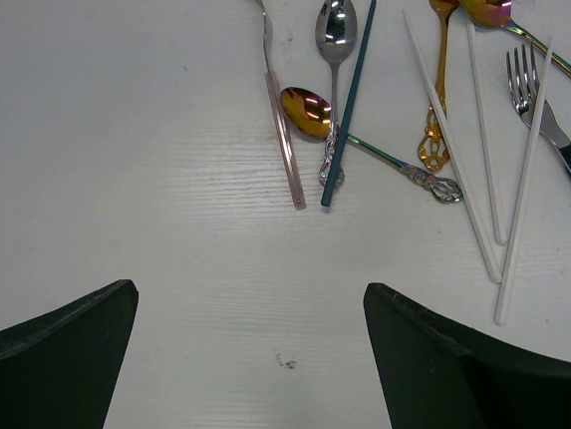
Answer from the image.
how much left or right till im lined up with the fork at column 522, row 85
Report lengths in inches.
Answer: right 8.3
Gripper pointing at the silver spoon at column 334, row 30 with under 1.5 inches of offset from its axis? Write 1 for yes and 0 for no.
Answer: 0
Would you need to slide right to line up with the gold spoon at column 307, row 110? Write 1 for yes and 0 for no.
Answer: 1
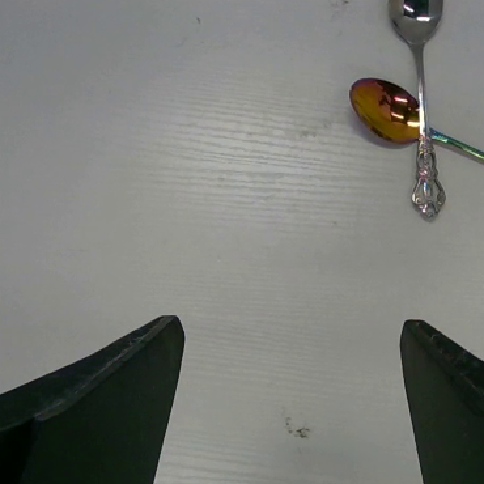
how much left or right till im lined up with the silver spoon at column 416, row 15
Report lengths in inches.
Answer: right 2.7
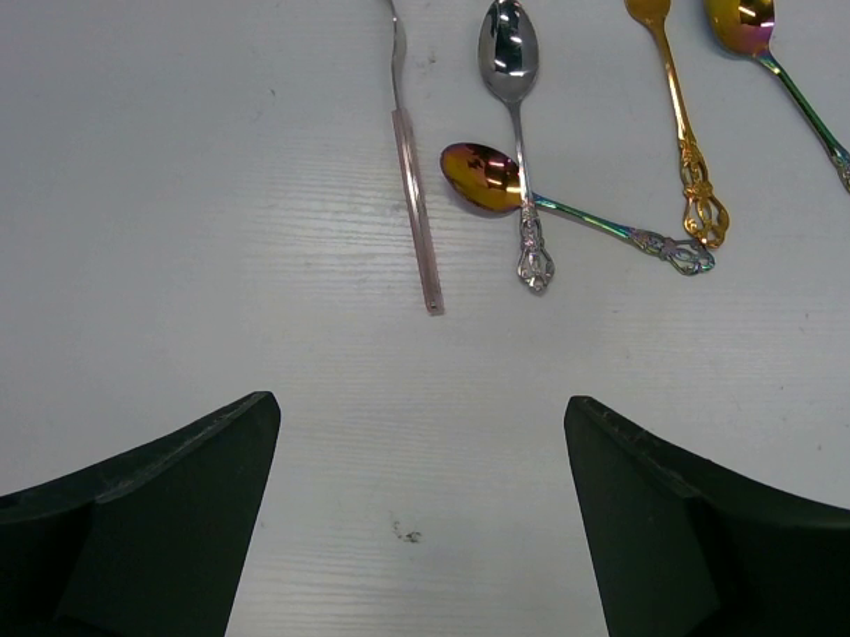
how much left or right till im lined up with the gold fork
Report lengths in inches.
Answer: right 5.6
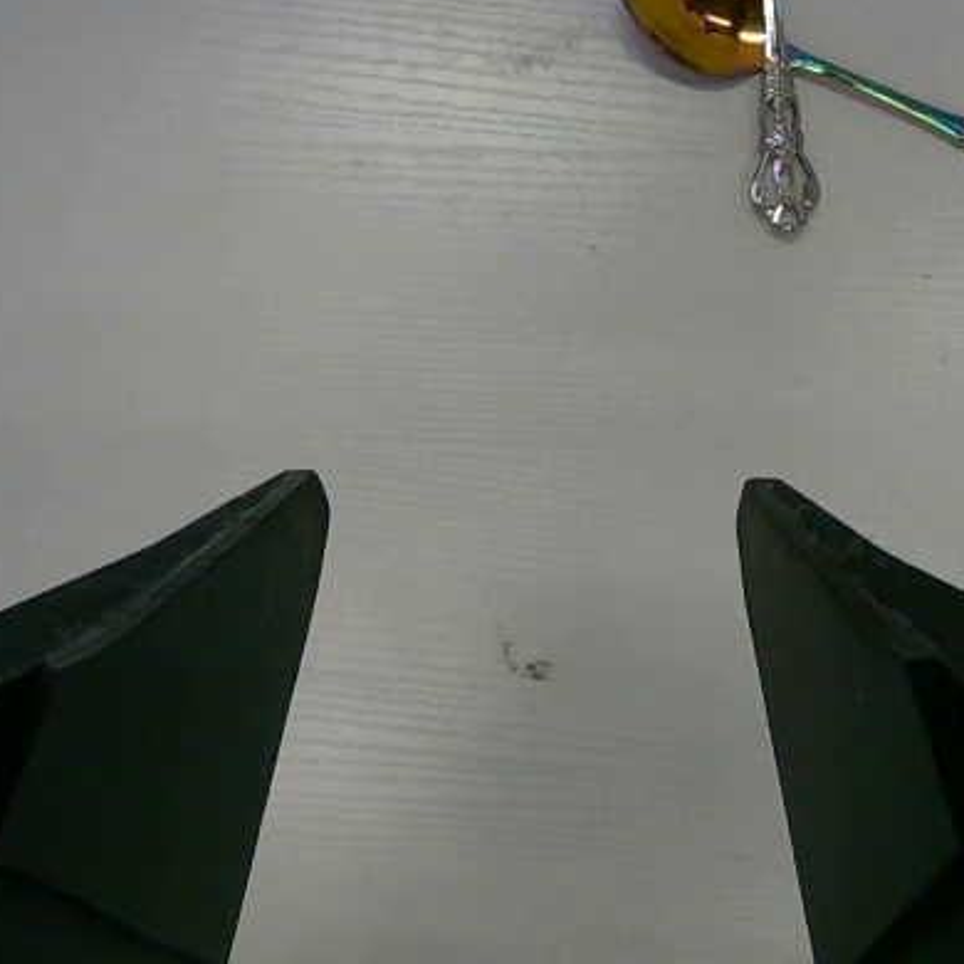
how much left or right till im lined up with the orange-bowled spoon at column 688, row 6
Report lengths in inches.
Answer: right 1.5
